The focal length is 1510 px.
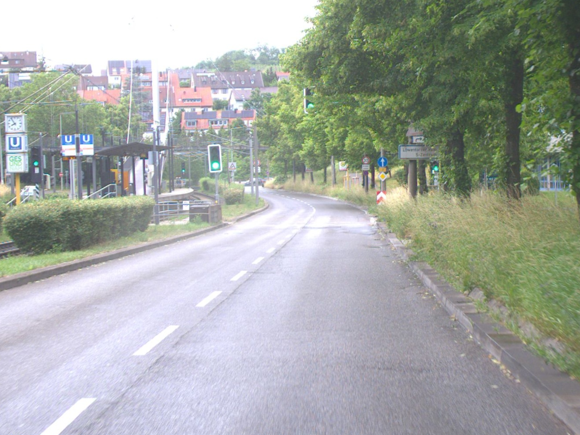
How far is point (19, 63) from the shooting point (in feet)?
185

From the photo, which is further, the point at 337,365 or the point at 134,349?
the point at 134,349

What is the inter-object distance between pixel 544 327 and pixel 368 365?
2287 millimetres

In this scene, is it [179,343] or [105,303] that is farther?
[105,303]

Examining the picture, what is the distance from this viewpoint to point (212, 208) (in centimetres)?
6296

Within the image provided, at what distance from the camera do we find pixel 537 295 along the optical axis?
14.7 m

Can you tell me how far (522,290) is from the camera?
52.3 ft

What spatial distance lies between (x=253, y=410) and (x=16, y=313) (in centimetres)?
921

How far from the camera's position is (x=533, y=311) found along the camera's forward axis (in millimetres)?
15465

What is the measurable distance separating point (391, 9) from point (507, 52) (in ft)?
8.65

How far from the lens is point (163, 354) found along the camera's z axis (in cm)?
1462

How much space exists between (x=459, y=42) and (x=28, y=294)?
7.94 m

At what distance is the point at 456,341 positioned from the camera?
15.9 meters

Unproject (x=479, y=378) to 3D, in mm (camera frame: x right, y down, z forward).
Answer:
(1616, 1364, 12892)

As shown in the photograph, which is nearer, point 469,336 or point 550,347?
point 550,347

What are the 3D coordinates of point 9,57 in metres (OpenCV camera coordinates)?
(-10.49, -5.92, 56.44)

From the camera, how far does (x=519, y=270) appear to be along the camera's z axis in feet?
55.3

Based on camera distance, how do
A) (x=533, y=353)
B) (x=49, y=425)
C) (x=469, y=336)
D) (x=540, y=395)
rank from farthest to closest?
(x=469, y=336) → (x=533, y=353) → (x=540, y=395) → (x=49, y=425)

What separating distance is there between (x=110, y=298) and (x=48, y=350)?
7128 millimetres

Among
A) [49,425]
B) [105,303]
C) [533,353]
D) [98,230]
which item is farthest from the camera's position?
[98,230]

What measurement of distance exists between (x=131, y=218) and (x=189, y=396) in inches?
1356

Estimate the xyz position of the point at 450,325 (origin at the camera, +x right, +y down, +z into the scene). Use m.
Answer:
(1.93, 1.29, 18.08)

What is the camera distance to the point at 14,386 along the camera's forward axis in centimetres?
1226
